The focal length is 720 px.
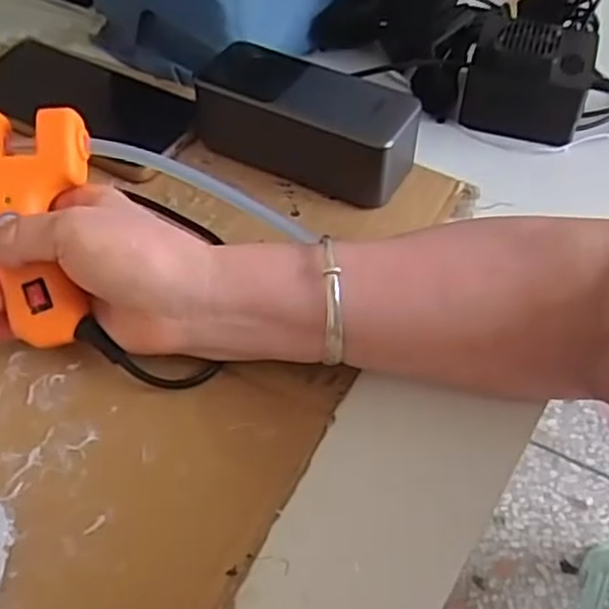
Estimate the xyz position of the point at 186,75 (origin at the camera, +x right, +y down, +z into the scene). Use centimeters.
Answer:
(-8.3, -16.1, 52.6)

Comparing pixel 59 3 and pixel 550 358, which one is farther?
pixel 59 3

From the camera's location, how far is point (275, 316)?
335 millimetres

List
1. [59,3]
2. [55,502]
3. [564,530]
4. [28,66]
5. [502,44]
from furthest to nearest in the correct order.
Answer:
[564,530]
[59,3]
[28,66]
[502,44]
[55,502]

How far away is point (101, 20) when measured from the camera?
22.43 inches

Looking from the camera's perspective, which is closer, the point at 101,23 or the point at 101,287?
the point at 101,287

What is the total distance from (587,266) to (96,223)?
21.6 centimetres

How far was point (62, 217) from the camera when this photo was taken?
12.61 inches

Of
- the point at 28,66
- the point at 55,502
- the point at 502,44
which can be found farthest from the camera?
the point at 28,66

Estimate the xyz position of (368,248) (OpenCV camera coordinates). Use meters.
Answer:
(0.030, -0.026, 0.344)

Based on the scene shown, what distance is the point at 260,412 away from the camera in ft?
1.142

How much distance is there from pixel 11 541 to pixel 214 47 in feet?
1.133

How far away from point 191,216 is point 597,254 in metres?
0.234

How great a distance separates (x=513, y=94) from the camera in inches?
18.47

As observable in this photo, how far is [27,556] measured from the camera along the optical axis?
301 millimetres

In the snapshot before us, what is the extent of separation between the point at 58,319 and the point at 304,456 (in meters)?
0.134

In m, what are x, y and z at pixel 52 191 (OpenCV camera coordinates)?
(-0.122, -0.054, 0.359)

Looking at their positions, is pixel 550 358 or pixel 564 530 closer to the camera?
pixel 550 358

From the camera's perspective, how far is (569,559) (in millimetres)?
1097

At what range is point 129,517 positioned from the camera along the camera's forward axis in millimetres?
311

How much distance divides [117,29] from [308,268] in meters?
0.322

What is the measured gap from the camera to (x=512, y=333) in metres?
0.322

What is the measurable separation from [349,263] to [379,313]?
28 mm
